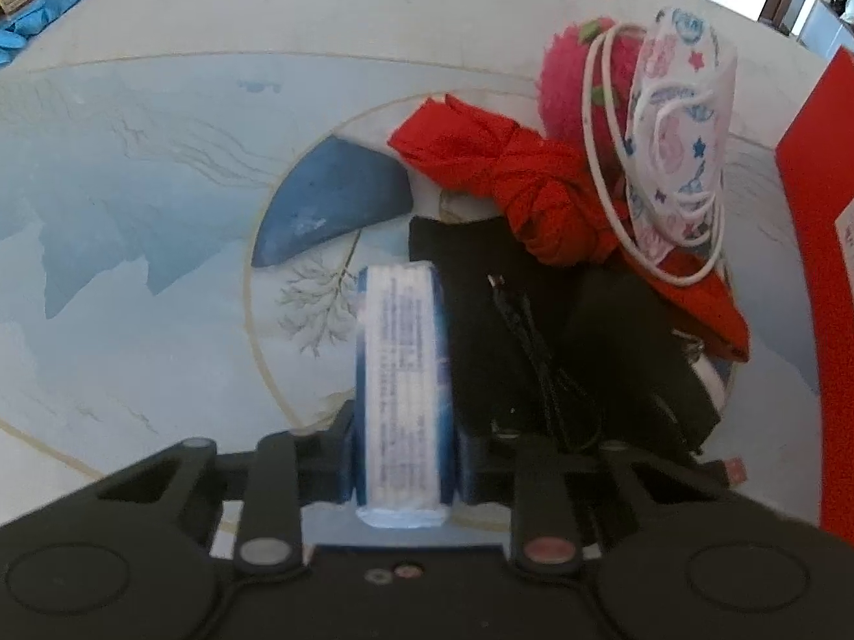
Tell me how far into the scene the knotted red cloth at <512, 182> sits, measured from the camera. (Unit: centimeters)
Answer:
about 18.9 cm
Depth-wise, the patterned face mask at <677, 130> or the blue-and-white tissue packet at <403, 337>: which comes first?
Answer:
the blue-and-white tissue packet
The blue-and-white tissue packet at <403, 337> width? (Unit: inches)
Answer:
about 1.0 in
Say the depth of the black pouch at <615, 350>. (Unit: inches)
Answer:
about 6.1 in
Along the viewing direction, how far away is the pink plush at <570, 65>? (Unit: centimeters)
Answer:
about 19.0 cm
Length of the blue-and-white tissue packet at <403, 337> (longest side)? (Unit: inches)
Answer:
about 2.9 in
